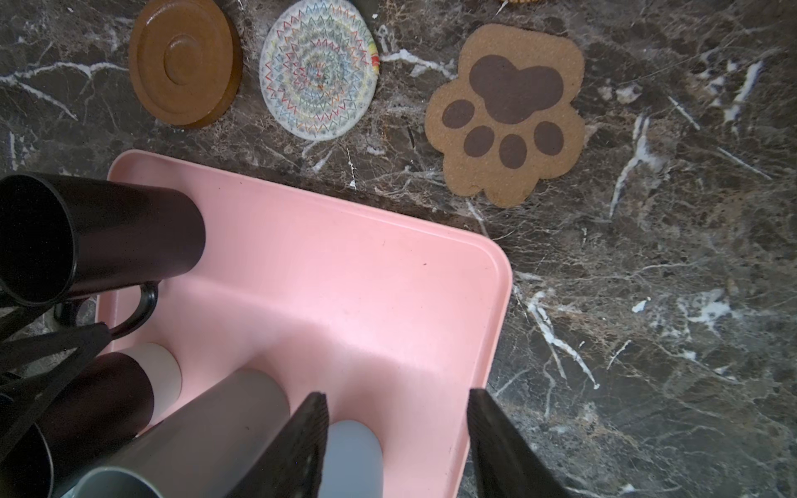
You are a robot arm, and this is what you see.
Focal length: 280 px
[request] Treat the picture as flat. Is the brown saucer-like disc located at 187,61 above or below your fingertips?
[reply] Above
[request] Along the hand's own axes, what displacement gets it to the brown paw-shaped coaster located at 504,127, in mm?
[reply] Right 80 millimetres; up 69 millimetres; forward 166 millimetres
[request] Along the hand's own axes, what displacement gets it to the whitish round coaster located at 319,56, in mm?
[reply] Left 67 millimetres; up 117 millimetres; forward 210 millimetres
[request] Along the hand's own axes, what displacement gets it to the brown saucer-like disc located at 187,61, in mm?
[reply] Left 193 millimetres; up 116 millimetres; forward 231 millimetres
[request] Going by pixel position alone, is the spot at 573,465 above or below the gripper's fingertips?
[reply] Below
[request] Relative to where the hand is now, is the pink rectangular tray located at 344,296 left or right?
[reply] Left
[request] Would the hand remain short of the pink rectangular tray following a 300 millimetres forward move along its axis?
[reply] No
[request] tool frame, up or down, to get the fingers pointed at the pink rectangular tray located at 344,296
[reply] Down
